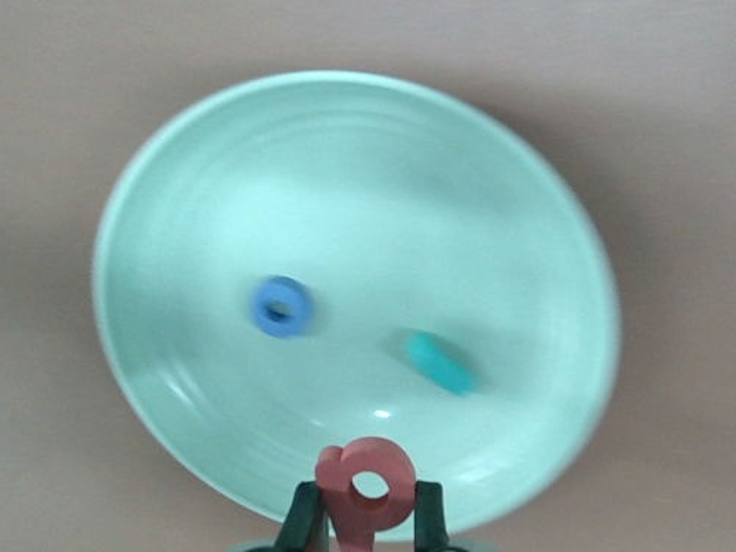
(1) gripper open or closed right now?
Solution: Closed on a pink piece
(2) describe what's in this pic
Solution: A mint green round dish on a plain brownish surface has a blue ring and a teal elongated piece in it, with a pink piece with a hole at the gripper near the bottom edge.
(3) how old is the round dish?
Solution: Can't tell the dish's age from a photo.
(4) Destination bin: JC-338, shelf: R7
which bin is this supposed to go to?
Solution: It goes to bin JC-338.
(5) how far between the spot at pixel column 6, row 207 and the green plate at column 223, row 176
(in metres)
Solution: 0.104 m
